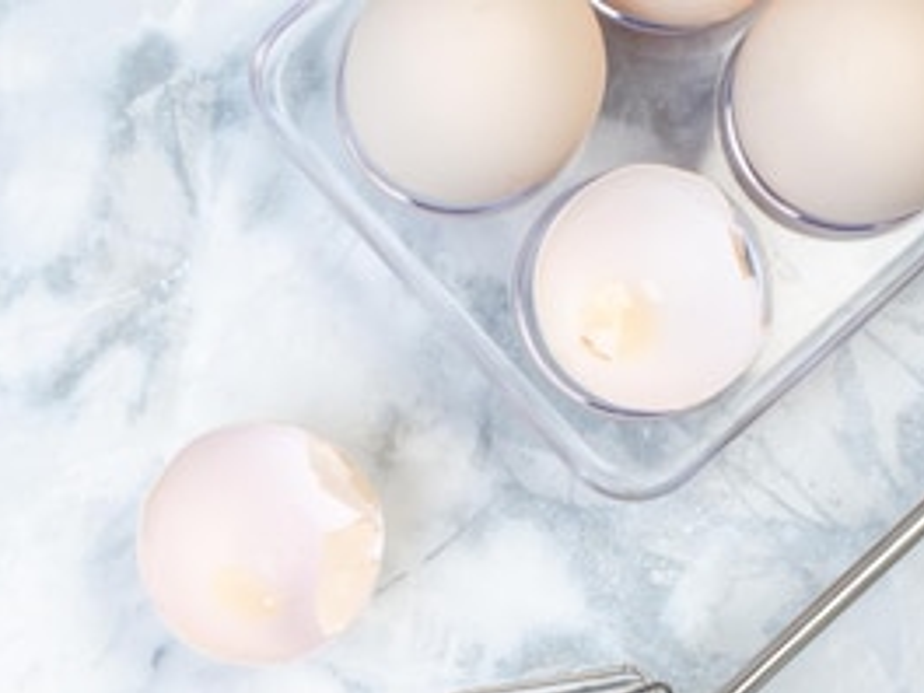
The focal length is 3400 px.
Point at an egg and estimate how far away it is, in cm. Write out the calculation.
Location: (260, 544)
Opposite edges: (145, 586), (376, 502)
Apparent size = sqrt((376 - 145)^2 + (586 - 502)^2) = 246 px
Real size ≈ 4.4 cm
Distance from the camera = focal length * real size / apparent size = 3400 * 4.4 / 246 = 60.8 cm
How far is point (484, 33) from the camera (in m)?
0.58
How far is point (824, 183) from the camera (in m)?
0.60
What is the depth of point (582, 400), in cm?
62.6
